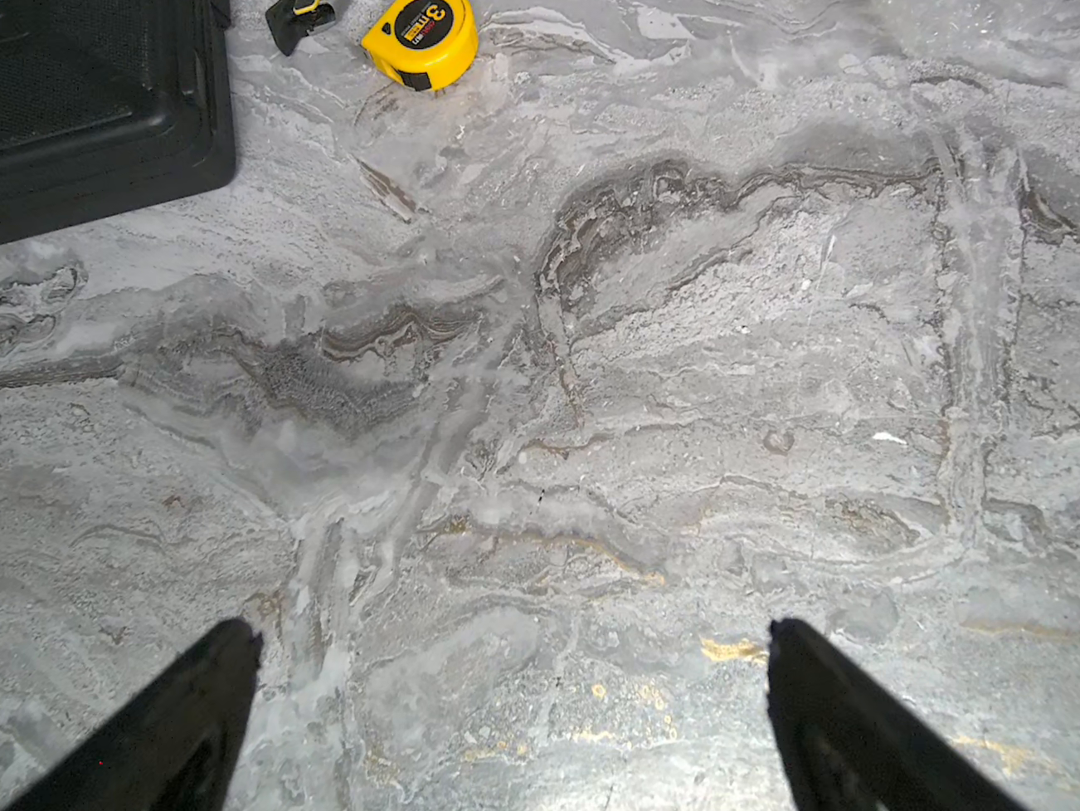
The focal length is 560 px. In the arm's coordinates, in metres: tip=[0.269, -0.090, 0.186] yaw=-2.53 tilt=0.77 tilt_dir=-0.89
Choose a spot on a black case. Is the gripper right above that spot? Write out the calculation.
Black case: at (43, 109)
Spot straight below the gripper: (542, 580)
Gap right in the image ≈ -0.251 m
Gap up in the image ≈ 0.214 m
Image right, in the arm's axes = (cos(yaw), sin(yaw)) = (cos(-2.53), sin(-2.53)) = (-0.819, -0.574)
Image up, in the arm's axes = (-sin(yaw), cos(yaw)) = (0.574, -0.819)
Move = gap right × image right + gap up × image up = -0.251 × (-0.819, -0.574) + 0.214 × (0.574, -0.819) = (0.328, -0.031) m
Target = tip + move = (0.269, -0.090) + (0.328, -0.031) = (0.597, -0.121) m
Length of the move = √(0.328² + (-0.031)²) = 0.329 m
Lined up (within 0.02 m)? 0.329 ≥ 0.02, so no
